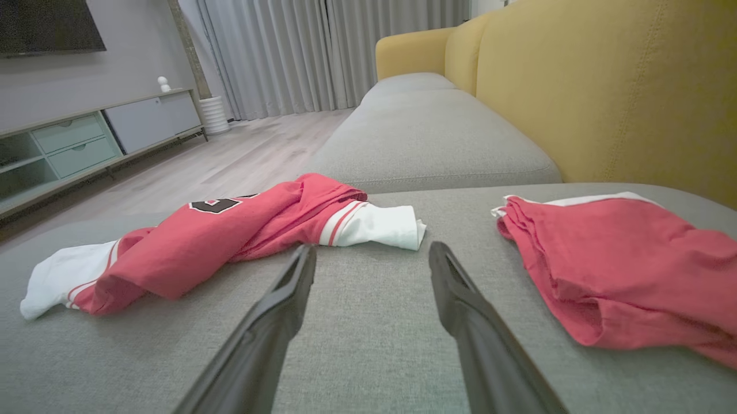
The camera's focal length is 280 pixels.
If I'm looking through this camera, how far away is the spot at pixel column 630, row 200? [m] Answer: 0.250
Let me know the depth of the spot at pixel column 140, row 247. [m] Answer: 0.227
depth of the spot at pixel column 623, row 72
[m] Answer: 0.413
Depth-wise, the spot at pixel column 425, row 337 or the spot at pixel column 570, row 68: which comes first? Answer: spot at pixel column 425, row 337
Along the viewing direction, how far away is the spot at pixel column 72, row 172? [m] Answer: 1.611
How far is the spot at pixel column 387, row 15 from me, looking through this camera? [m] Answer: 2.903
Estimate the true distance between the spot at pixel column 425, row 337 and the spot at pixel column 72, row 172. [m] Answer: 2.328
